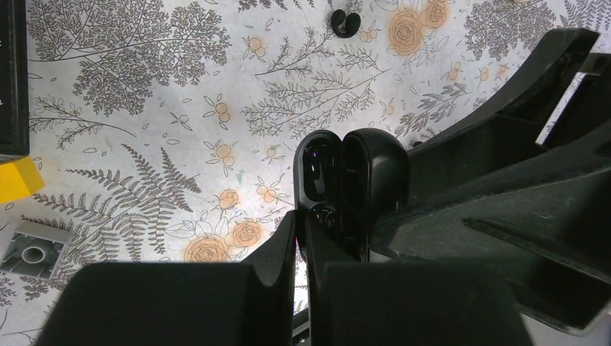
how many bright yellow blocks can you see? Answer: There is one bright yellow block.
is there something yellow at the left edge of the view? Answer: Yes, there is.
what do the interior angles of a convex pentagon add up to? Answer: They add up to 540 degrees.
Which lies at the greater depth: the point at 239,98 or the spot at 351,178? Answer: the point at 239,98
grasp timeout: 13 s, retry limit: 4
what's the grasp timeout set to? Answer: 13 s
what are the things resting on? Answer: A white cloth with a floral print
